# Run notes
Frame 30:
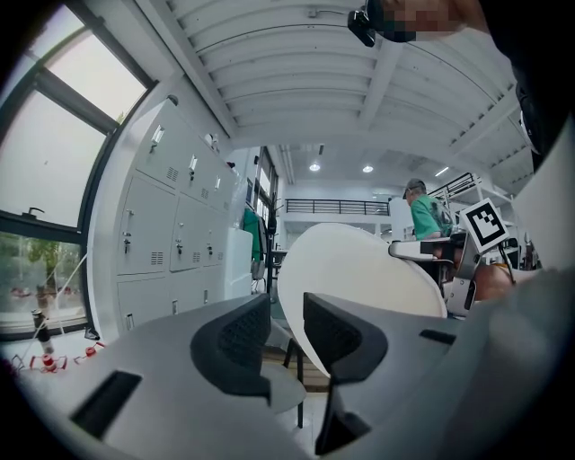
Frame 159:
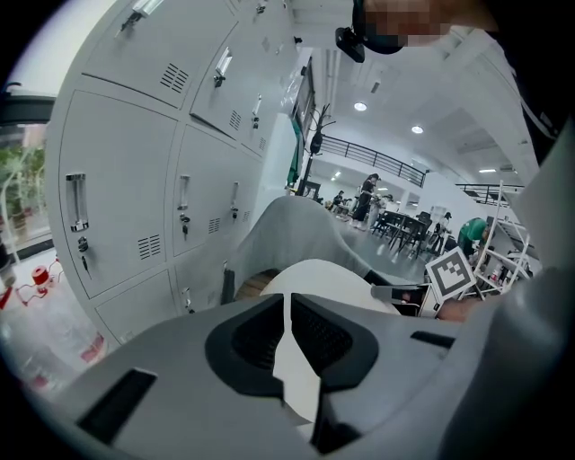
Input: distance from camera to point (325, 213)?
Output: About 0.54 m.
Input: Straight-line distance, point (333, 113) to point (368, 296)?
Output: About 7.27 m.
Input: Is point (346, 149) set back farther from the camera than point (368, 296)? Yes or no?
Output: Yes.
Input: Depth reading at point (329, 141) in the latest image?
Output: About 5.62 m.
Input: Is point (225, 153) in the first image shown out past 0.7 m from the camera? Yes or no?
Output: Yes.
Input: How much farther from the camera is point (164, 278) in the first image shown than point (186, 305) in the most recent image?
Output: 0.07 m.
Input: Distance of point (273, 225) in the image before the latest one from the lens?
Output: About 2.15 m.
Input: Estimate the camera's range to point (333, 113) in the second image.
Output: About 4.83 m.
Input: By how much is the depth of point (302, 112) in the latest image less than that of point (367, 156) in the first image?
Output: 1.45 m.
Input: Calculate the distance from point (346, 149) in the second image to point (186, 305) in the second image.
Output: About 7.10 m.
